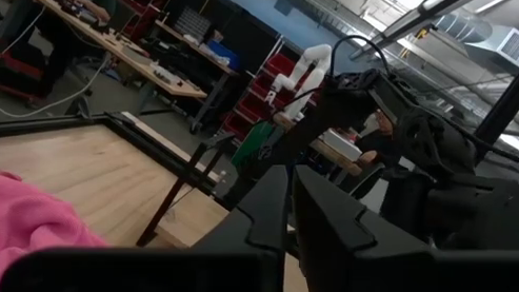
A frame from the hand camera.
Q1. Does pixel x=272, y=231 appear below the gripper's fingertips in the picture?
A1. yes

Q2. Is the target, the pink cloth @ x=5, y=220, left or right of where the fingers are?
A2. left

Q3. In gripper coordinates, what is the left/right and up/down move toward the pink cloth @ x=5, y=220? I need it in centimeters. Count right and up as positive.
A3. -27.7, -16.0

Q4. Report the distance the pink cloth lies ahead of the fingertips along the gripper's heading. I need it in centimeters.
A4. 20.1

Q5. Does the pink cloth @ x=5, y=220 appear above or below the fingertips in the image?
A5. below

